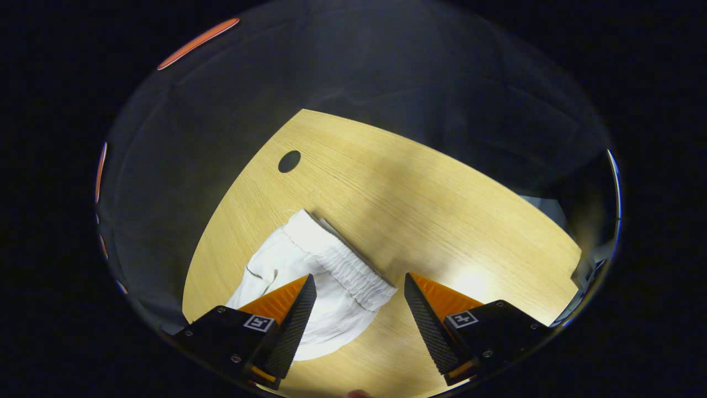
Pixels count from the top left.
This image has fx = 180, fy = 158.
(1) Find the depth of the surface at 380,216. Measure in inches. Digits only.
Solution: 8.9
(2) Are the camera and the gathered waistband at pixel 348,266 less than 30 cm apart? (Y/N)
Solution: Y
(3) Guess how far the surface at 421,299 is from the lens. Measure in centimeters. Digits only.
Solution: 9.4
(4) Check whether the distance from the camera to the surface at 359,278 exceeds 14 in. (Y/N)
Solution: N
